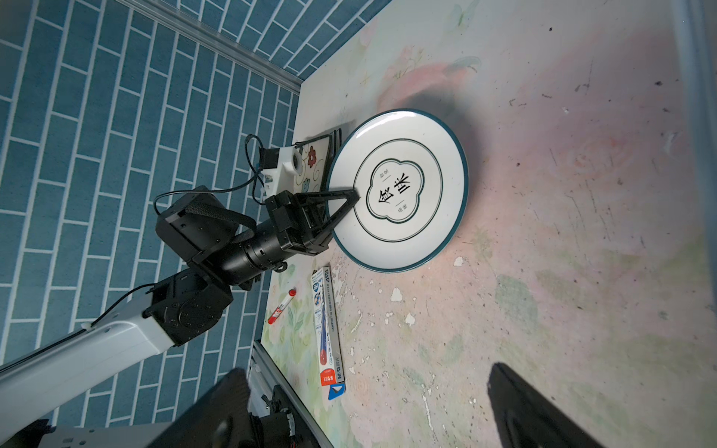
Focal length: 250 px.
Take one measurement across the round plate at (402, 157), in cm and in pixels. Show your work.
Physical span ≈ 17.4 cm
Opposite edges: (390, 110), (408, 269)
Span in pixels = √((408 - 390)² + (269 - 110)²) = 160 px
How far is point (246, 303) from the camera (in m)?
0.73
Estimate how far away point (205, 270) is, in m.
0.29
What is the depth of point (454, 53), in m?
0.32
